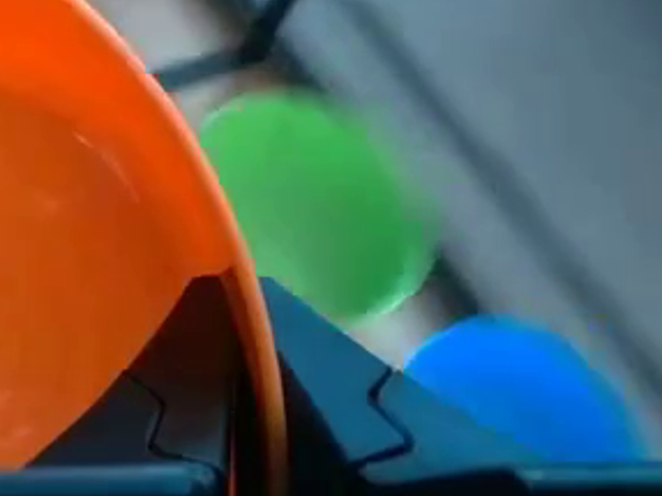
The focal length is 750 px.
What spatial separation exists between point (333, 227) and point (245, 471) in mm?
320

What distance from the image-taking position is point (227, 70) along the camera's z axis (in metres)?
0.424

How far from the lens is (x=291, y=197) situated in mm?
395

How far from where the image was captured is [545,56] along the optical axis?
7.029 feet

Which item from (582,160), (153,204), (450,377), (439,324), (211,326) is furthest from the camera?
(582,160)

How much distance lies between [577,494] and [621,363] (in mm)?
1771

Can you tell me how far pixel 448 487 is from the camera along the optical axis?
52mm

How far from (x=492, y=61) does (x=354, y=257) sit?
5.758 feet

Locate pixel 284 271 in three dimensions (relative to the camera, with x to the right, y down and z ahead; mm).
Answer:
(-24, 11, 374)

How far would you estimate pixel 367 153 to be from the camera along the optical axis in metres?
0.380

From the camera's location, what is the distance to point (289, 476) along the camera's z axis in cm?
8.1

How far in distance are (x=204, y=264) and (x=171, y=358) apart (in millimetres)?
29

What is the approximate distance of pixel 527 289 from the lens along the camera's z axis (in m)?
1.674

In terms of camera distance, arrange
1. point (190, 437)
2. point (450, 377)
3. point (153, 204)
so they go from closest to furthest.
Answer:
point (190, 437) → point (153, 204) → point (450, 377)

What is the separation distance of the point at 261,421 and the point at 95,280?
0.064 metres

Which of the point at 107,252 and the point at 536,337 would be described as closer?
the point at 107,252

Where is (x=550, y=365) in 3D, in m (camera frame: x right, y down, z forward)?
(0.095, 0.052, 0.367)

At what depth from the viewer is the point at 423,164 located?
1.712m

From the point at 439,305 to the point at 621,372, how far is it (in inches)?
55.16

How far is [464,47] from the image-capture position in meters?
2.002

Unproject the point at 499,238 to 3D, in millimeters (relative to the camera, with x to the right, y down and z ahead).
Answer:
(350, -24, 1715)

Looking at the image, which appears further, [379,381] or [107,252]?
[107,252]

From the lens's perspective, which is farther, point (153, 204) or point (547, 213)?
point (547, 213)
